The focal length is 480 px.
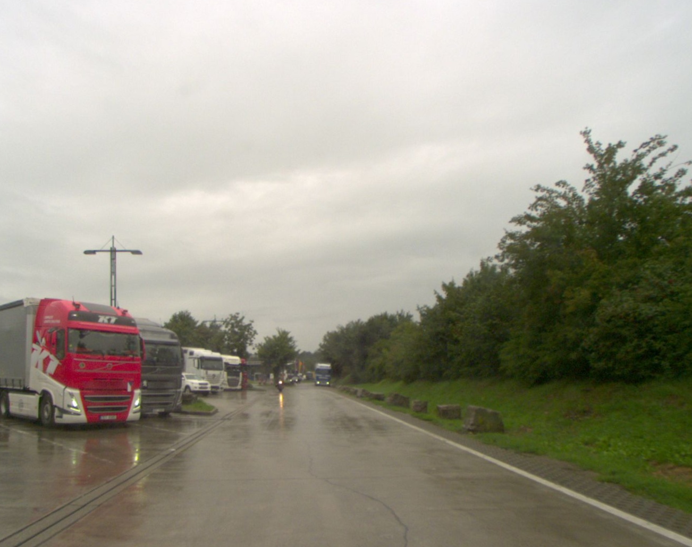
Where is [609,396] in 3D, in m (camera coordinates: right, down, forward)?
(6.88, 3.37, 13.52)

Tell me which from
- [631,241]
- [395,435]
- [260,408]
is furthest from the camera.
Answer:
[260,408]

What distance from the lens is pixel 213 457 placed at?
932 centimetres

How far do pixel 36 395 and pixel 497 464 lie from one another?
49.1 feet

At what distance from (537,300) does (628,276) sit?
9.33 ft

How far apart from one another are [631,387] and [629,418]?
6.85 feet

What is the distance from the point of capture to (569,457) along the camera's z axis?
9.73m

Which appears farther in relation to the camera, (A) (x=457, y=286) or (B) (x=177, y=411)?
(A) (x=457, y=286)

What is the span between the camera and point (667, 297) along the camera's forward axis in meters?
13.5

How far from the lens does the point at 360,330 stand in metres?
62.4

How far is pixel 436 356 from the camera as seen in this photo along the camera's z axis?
28572 mm

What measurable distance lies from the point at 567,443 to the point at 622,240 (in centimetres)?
743

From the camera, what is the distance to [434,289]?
30.2 meters

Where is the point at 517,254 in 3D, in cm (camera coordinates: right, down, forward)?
(513, -40, 1632)

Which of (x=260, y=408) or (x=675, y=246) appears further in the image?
(x=260, y=408)

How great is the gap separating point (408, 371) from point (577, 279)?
67.6 feet

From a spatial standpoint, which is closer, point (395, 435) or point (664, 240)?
point (395, 435)

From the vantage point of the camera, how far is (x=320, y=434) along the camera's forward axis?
1276cm

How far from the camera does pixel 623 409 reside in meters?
12.1

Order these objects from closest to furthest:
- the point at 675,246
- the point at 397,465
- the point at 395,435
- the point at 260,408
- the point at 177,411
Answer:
the point at 397,465 → the point at 395,435 → the point at 675,246 → the point at 177,411 → the point at 260,408

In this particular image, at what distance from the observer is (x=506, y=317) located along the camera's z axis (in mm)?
21118

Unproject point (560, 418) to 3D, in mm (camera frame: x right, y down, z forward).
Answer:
(5767, 4017, 13605)

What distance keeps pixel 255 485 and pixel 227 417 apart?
1245 centimetres
